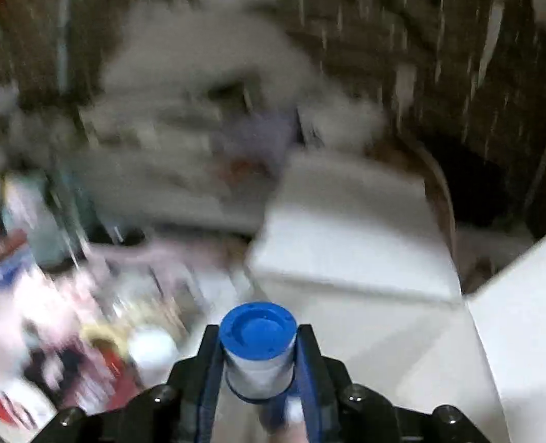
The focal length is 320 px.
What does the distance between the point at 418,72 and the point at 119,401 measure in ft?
2.274

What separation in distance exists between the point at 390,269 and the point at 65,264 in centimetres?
39.6

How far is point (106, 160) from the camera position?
404 millimetres

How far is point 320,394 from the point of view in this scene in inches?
3.01

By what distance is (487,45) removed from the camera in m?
0.450

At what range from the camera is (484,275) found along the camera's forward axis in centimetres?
31.5

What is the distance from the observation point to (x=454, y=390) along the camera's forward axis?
0.541 ft

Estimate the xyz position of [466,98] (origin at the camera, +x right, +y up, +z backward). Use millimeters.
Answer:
(394, 261, -519)

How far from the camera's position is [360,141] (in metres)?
0.339

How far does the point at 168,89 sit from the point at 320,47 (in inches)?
13.22

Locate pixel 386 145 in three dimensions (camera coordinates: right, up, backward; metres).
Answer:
(0.165, 0.112, -0.428)

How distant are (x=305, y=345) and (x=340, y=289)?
0.292 feet

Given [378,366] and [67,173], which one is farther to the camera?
[67,173]

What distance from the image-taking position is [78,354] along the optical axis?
23.6cm

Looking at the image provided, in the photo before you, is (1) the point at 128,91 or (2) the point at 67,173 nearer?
(2) the point at 67,173

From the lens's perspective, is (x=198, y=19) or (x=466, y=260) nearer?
(x=466, y=260)

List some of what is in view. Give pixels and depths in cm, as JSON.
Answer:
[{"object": "open white box", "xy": [363, 263], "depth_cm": 19.7}, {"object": "blue cap", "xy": [257, 326], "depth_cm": 11.7}]

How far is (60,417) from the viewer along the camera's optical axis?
56 millimetres
